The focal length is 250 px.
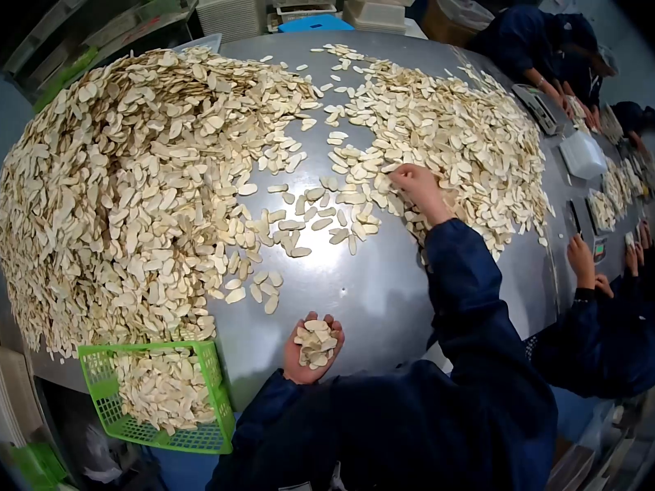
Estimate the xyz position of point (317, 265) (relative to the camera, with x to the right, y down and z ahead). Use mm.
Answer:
(-19, 37, 470)

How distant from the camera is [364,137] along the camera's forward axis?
54.1 cm

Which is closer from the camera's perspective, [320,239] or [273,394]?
[273,394]

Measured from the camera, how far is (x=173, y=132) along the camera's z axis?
373mm

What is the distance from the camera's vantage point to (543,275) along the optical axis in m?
0.505

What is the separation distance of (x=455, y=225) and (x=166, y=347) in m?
0.564

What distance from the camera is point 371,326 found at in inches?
17.66

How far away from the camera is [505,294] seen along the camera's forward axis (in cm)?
47.8

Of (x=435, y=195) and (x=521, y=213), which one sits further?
(x=521, y=213)

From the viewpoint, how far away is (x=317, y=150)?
0.523 meters

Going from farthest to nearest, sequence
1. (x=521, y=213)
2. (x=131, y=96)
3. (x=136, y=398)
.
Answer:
(x=521, y=213), (x=136, y=398), (x=131, y=96)

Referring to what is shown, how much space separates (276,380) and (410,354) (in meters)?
0.258

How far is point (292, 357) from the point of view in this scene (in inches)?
15.36

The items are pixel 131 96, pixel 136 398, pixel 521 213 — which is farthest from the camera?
pixel 521 213

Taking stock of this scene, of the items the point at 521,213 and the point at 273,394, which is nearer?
the point at 273,394

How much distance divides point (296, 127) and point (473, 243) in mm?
443

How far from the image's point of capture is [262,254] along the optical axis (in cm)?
46.9

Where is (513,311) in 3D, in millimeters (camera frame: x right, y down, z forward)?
(447, 152, 470)

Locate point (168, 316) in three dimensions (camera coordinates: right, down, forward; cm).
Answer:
(-28.9, 12.4, 37.8)

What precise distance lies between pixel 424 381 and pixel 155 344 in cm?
47.1

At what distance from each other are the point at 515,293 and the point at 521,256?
10.0 centimetres

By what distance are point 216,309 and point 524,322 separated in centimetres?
70.9

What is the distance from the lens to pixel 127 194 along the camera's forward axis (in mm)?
323
